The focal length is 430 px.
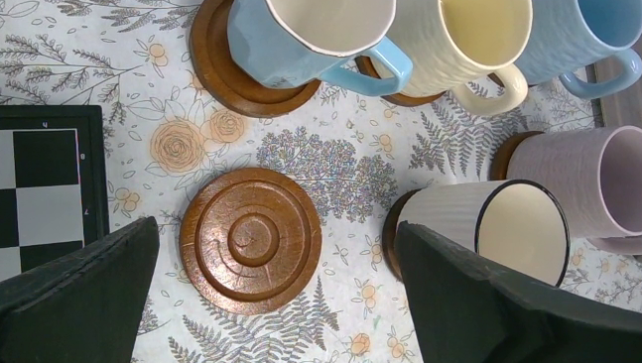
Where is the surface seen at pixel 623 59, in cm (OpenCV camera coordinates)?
(26.1, -10.6, 38.9)

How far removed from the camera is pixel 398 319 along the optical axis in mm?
381

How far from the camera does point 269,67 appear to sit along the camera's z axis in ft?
0.87

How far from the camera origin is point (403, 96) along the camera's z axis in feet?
1.25

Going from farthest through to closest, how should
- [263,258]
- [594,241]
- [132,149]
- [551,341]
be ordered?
[594,241] > [263,258] > [132,149] > [551,341]

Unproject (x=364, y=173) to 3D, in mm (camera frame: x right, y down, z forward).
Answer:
(37, -7, 373)

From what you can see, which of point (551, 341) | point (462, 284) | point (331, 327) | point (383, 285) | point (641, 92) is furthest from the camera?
point (641, 92)

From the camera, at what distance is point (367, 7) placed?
0.26 meters

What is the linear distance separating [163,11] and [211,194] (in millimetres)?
141

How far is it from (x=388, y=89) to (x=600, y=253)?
376 millimetres

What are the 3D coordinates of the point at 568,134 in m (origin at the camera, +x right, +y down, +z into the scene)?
(0.219, -0.042, 0.398)

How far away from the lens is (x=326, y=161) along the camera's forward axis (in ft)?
1.18

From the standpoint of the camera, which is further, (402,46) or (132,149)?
(402,46)

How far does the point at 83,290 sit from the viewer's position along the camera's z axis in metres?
0.09

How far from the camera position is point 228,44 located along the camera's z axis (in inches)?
12.34

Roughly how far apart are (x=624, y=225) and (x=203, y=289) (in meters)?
0.35

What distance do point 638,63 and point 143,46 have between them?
0.42m

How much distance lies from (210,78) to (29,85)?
0.396 ft

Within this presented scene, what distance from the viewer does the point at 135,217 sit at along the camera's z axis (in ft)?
0.95

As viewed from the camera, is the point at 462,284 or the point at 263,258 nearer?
the point at 462,284

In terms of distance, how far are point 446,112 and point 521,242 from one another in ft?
0.46

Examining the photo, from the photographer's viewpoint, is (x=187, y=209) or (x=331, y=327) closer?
(x=187, y=209)

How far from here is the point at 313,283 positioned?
34.8 centimetres
